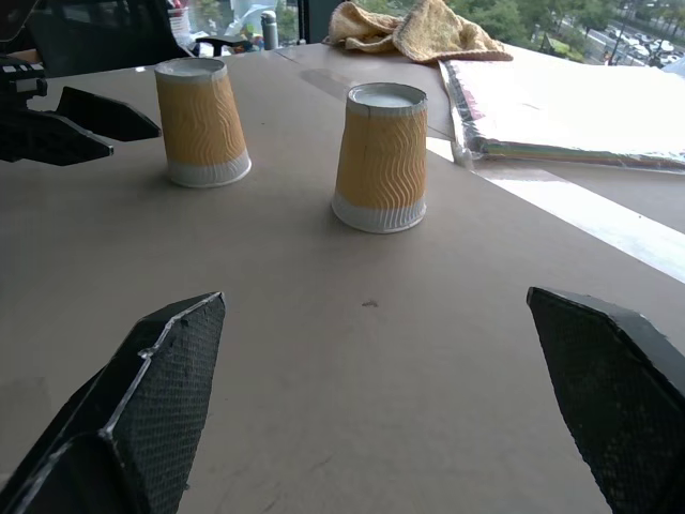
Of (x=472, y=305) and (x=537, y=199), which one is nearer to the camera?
(x=472, y=305)

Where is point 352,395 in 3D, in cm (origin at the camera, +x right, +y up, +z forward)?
(0.7, -6.4, 19.4)

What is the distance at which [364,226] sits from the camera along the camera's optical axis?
292 mm

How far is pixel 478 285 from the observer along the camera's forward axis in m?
0.25

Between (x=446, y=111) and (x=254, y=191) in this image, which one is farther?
(x=446, y=111)

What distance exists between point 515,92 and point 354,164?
306 millimetres

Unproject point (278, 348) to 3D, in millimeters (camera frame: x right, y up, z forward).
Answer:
(-30, -47, 215)

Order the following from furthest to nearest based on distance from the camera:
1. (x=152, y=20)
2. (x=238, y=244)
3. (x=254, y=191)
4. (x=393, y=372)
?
(x=152, y=20), (x=254, y=191), (x=238, y=244), (x=393, y=372)

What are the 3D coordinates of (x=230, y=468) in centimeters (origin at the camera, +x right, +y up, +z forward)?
(-4.3, -8.5, 16.8)

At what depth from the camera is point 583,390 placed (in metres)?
0.08

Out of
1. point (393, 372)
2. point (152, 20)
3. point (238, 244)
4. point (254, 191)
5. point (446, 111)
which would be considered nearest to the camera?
point (393, 372)

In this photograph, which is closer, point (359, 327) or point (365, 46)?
point (359, 327)

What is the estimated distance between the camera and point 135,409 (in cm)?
6.2

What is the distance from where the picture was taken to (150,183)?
349mm

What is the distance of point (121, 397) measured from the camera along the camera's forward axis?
6.1 centimetres

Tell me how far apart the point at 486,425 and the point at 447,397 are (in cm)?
2.0

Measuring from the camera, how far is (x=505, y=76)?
1.725 feet

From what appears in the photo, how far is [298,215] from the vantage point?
313 mm

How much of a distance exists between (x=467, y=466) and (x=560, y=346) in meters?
0.10

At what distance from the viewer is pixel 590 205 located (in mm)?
320

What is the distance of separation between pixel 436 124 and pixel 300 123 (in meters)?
0.14

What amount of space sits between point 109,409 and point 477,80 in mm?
542

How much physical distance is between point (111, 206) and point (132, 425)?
0.30 m
